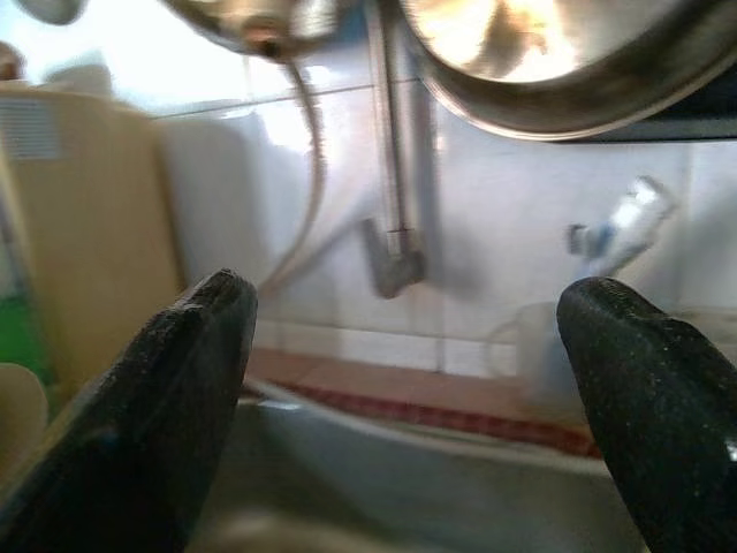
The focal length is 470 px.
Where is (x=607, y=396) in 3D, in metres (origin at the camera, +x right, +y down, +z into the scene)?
(0.042, 0.022, 0.082)

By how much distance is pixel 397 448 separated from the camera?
0.39 m

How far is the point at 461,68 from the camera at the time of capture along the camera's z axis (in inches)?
12.73

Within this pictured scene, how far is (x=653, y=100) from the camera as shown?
0.29 m

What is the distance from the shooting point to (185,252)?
1.802 feet

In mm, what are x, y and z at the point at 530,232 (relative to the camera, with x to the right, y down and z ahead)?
(137, -32, 391)

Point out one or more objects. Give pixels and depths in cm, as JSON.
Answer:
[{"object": "tap", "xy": [392, 230], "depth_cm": 40.0}]

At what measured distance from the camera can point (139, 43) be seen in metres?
0.51

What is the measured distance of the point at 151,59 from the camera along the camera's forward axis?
506 millimetres

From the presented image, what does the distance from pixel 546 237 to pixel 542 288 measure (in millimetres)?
44

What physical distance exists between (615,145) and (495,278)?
0.14 metres

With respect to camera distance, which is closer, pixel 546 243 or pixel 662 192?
pixel 662 192

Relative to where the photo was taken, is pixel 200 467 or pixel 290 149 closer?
pixel 200 467

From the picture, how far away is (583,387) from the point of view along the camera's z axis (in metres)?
0.09

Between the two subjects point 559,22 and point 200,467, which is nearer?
point 200,467

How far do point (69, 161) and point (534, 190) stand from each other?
0.40 m

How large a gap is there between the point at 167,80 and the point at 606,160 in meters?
0.44

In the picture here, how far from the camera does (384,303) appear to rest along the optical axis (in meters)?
0.46
